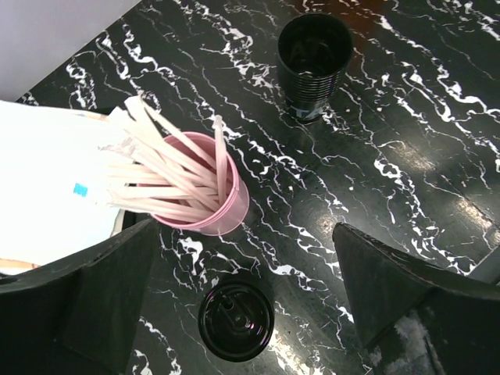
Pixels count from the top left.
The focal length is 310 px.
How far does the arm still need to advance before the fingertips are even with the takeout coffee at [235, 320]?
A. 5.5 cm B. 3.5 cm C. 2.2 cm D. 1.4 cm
B
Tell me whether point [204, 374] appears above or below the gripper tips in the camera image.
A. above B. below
B
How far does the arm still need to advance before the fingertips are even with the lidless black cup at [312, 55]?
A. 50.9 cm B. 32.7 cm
B
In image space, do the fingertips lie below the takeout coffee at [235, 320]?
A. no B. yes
A
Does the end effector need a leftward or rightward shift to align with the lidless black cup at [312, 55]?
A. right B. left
A
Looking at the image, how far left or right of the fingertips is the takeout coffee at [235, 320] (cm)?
1.7 cm to the left.
